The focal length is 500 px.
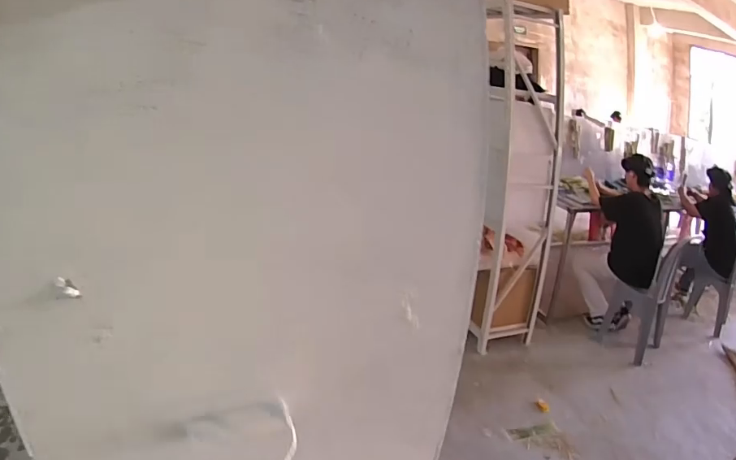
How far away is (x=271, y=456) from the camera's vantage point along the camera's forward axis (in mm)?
512

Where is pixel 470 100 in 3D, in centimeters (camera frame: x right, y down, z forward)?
(10.5, -12.6, 47.0)

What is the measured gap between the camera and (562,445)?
2189 mm

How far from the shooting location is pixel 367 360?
0.519 m

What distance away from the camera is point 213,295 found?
0.429m

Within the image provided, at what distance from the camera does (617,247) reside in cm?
297.4

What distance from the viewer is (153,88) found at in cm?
35.8

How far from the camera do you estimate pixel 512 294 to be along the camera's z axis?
2926mm

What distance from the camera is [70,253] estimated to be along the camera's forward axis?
0.362 metres

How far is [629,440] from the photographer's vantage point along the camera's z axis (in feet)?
7.470
